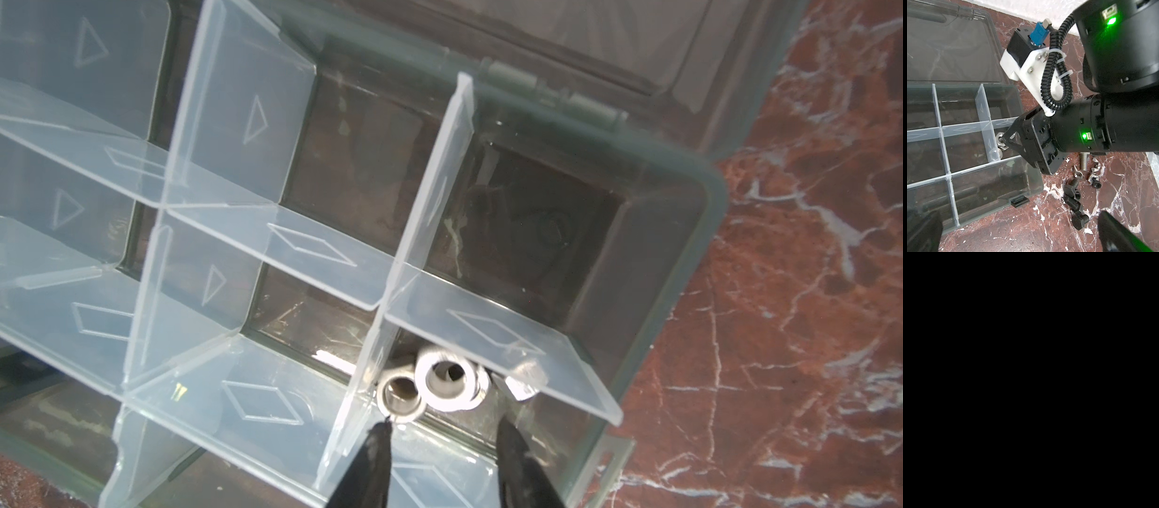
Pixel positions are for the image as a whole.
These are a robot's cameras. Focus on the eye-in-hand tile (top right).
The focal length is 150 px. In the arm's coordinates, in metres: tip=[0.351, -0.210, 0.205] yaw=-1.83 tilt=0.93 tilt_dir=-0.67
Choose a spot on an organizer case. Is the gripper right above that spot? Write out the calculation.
Organizer case: pixel (1032, 179)
Going straight down, the gripper lands at: (963, 205)
Error right in the image ≈ 0.125 m
Error up in the image ≈ 0.041 m
Image right, in the arm's axes = (cos(yaw), sin(yaw)) = (cos(-1.83), sin(-1.83)) = (-0.256, -0.967)
Image up, in the arm's axes = (-sin(yaw), cos(yaw)) = (0.967, -0.256)
Move = error right × image right + error up × image up = 0.125 × (-0.256, -0.967) + 0.041 × (0.967, -0.256) = (0.008, -0.131) m
Target = tip + move = (0.351, -0.210) + (0.008, -0.131) = (0.359, -0.341) m
Distance to move = √(0.008² + (-0.131)²) = 0.131 m
Lined up (within 0.02 m)? 0.131 ≥ 0.02, so no
